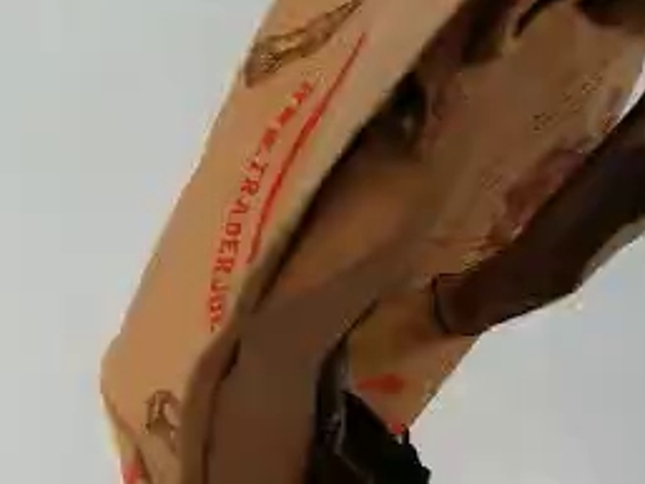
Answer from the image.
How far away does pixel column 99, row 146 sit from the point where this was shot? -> 613 millimetres
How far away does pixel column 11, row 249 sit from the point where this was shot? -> 643 millimetres
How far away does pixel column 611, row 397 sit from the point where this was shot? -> 555 millimetres
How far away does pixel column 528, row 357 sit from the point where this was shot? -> 563 millimetres
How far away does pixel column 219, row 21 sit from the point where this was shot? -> 580 millimetres
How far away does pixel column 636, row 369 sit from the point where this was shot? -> 549 millimetres
